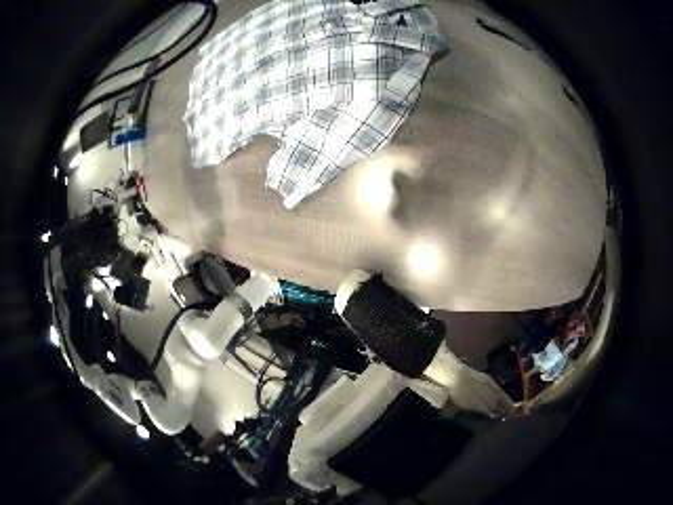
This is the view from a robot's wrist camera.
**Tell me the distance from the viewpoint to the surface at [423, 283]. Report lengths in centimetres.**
23 centimetres

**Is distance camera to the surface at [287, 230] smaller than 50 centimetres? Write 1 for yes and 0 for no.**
1

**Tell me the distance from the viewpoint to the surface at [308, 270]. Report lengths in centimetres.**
32 centimetres

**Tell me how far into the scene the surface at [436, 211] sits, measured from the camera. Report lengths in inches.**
7 inches

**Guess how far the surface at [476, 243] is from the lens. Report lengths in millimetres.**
174 millimetres

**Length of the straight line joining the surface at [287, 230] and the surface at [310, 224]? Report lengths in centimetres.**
5 centimetres

